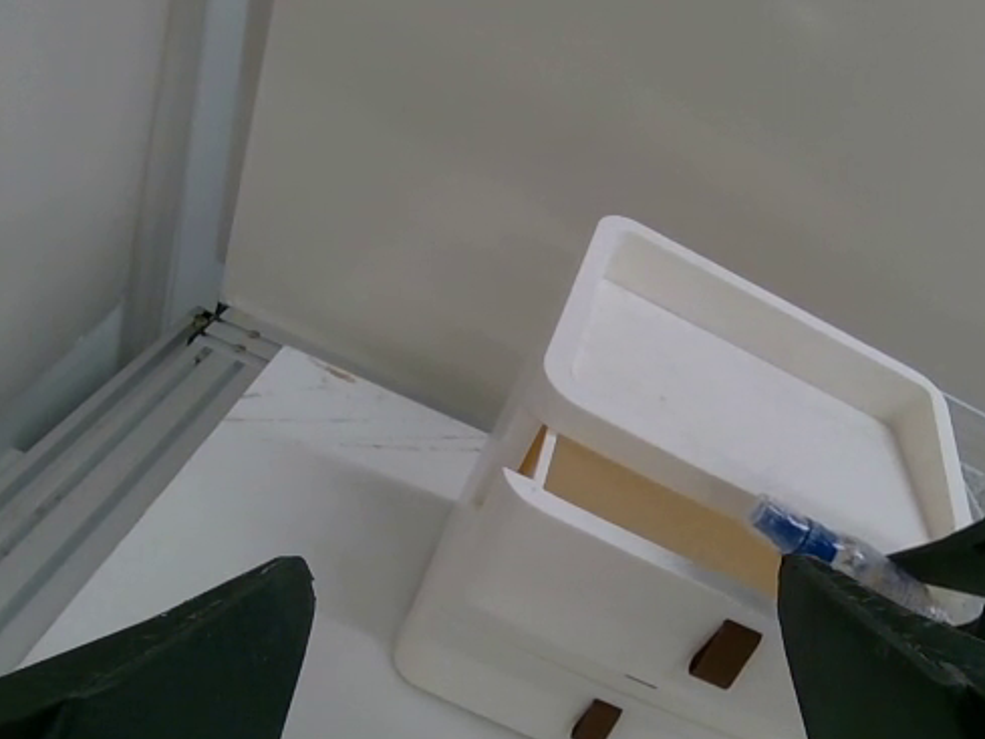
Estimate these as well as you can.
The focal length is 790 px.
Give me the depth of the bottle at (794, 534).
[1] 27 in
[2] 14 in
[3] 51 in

2

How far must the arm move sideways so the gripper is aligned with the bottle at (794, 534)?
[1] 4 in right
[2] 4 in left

1

